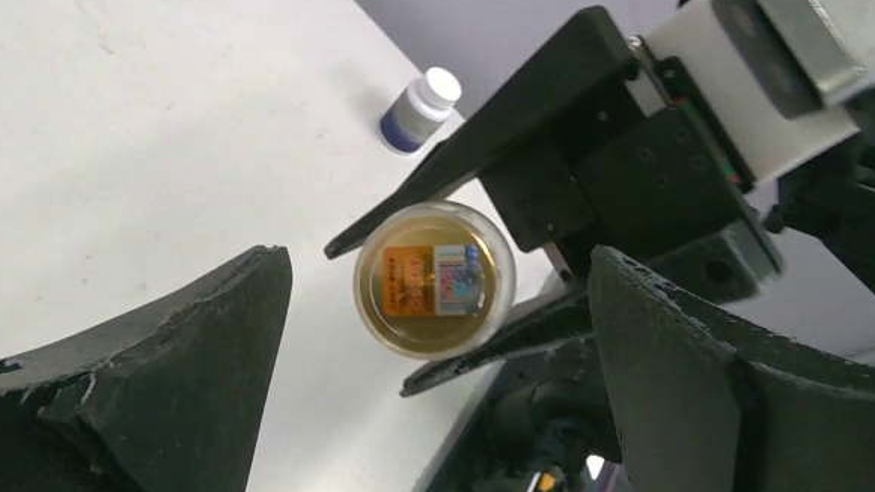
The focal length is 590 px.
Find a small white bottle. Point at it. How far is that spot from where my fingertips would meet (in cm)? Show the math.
Where the fingertips would meet: pixel (436, 259), depth ~ 14.9 cm
Small white bottle: pixel (420, 110), depth ~ 55.1 cm
Forward = object depth - fingertip depth = 55.1 - 14.9 = 40.2 cm
Right of the fingertips ~ -1.4 cm
Down from the fingertips ~ -9.0 cm
Straight-line distance = sqrt(forward**2 + right**2 + down**2) = sqrt(40.2**2 + (-1.4)**2 + (-9.0)**2) = 41.2 cm
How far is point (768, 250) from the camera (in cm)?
17.3
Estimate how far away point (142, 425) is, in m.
0.077
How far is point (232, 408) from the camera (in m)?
0.110
